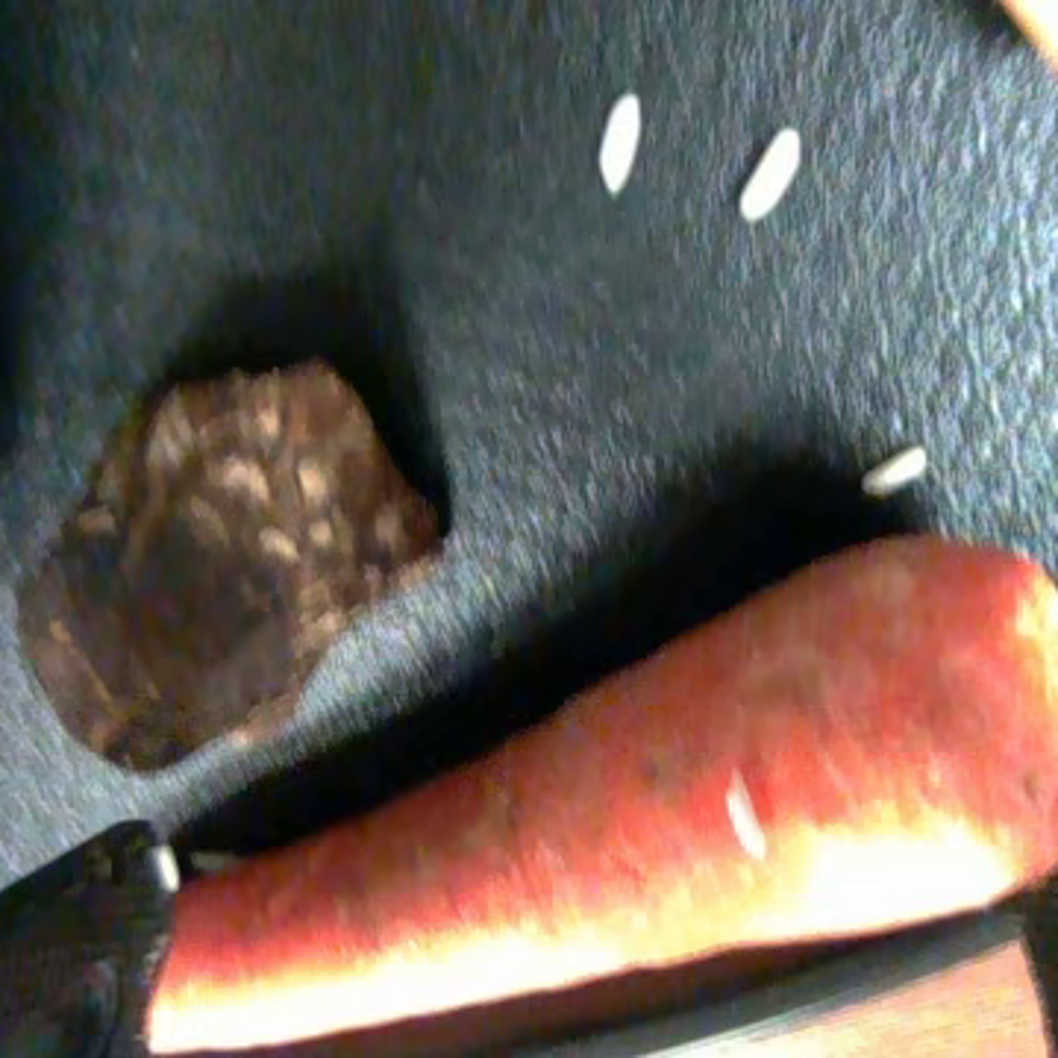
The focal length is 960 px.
Camera-to-orange carrot range?

8.3 cm.

In the real world, how long is the brown food scrap?

3.9 cm.

Depth estimate for the brown food scrap, please.

7.8 cm.

